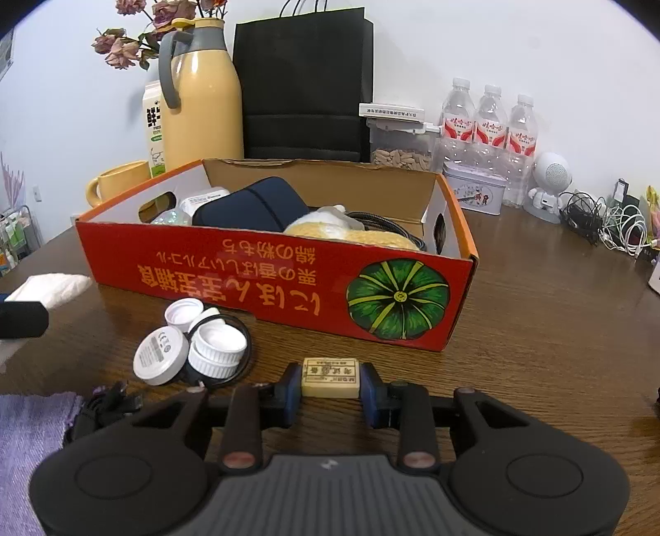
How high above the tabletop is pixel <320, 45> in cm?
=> 25.4 centimeters
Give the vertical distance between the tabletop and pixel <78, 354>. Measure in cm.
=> 0.0 centimeters
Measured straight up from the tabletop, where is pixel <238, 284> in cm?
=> 3.1 centimeters
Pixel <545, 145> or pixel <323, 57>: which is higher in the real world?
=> Pixel <323, 57>
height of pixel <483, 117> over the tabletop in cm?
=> 15.9 centimeters
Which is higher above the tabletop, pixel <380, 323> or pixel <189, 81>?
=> Pixel <189, 81>
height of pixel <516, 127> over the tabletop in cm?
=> 15.6 centimeters
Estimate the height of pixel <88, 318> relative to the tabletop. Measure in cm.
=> 0.0 centimeters
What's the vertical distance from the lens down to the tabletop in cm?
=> 14.0 centimeters
